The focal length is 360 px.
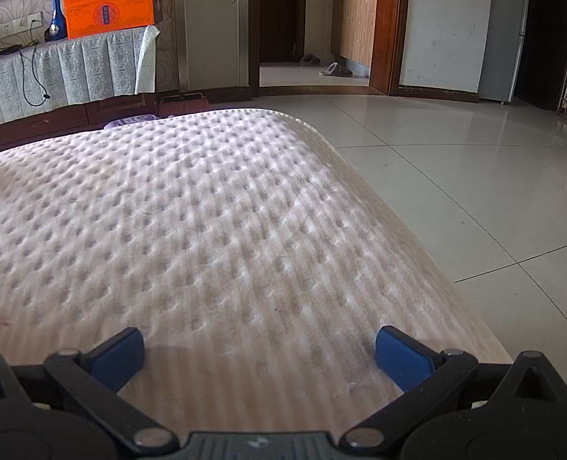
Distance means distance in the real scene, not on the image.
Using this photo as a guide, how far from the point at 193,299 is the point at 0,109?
173.3 centimetres

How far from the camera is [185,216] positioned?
0.758 ft

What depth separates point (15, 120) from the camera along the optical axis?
1.27m

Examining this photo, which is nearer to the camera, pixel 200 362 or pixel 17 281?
pixel 200 362

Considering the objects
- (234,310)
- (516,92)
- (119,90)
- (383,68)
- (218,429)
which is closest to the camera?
(218,429)

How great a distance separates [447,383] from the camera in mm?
72

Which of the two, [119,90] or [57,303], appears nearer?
[57,303]

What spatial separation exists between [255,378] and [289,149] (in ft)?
0.72

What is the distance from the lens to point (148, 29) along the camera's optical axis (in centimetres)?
125.5

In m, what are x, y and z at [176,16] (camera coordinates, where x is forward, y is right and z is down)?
(1.583, -0.534, -1.120)

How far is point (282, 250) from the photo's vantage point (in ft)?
0.67

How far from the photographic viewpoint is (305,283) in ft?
0.60

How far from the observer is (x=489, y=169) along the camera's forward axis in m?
1.53

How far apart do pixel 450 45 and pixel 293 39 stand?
1.43m

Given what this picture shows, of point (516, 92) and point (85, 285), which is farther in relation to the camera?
point (516, 92)

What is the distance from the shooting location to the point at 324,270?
19.0 centimetres

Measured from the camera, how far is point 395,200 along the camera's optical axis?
4.037ft

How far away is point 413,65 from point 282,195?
7.934ft

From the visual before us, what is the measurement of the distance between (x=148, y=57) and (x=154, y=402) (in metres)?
1.54

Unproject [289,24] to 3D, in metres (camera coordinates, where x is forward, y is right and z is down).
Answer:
(2.883, 0.080, -1.858)

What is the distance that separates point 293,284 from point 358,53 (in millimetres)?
2985

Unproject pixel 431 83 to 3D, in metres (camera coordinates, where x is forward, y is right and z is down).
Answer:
(2.319, 1.086, -1.066)

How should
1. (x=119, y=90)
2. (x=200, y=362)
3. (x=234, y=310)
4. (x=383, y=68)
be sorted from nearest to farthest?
(x=200, y=362) → (x=234, y=310) → (x=119, y=90) → (x=383, y=68)
